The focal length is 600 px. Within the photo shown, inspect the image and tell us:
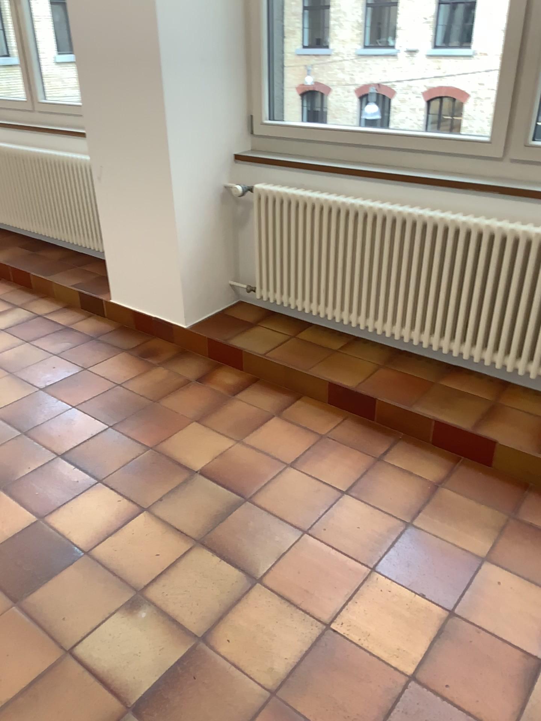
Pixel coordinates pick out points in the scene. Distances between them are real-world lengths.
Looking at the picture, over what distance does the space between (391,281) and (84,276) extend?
2.15m

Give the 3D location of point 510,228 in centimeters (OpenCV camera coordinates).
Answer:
(91, -47, 226)

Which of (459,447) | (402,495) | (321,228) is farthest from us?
(321,228)

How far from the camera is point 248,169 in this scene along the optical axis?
3.04 metres

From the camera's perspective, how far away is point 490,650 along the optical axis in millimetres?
1588

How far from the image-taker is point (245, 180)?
120 inches

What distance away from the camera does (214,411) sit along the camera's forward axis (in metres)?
2.65

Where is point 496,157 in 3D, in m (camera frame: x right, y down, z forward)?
(0.91, -0.78, 2.40)

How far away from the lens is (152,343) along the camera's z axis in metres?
3.24

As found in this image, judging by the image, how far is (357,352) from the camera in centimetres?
290

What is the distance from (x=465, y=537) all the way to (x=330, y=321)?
1.33 m

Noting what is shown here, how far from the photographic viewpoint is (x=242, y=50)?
9.64ft

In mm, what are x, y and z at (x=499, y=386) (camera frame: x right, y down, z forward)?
(983, 142, 2559)

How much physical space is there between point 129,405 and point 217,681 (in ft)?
4.60

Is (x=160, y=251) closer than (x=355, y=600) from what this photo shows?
No

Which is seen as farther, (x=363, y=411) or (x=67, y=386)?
(x=67, y=386)

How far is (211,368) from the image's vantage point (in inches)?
118

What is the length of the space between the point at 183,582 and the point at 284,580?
31cm

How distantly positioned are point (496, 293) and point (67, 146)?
120 inches

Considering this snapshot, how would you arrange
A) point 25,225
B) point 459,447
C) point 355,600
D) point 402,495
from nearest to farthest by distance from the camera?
point 355,600 → point 402,495 → point 459,447 → point 25,225

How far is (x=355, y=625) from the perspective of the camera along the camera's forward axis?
166 cm

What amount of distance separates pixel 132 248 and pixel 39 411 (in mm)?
1033

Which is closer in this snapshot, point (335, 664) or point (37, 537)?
point (335, 664)
